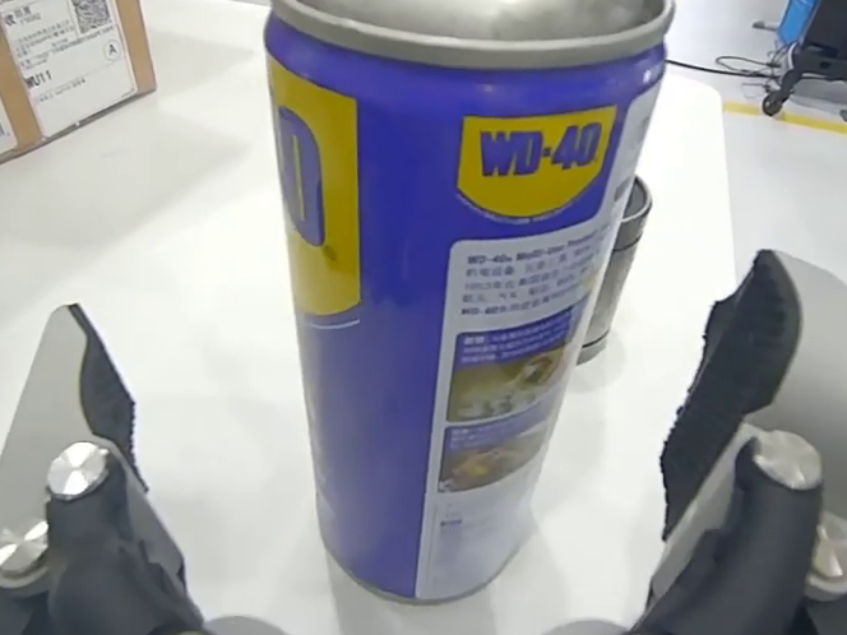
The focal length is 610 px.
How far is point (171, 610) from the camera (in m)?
0.067
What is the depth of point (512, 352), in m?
0.106
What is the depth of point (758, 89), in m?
2.381
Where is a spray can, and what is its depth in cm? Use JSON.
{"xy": [461, 128], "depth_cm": 7.8}
